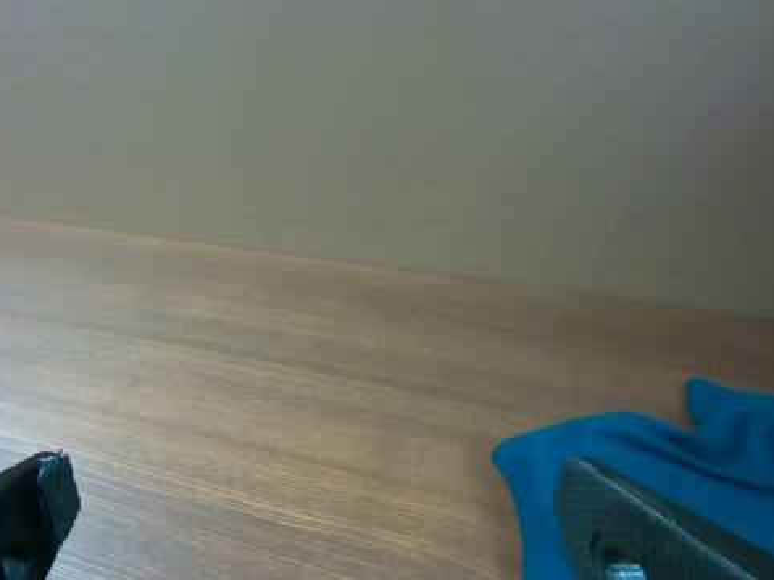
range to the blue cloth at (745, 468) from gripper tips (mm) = 389
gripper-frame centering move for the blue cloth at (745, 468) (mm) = 285 to the right; 181 down
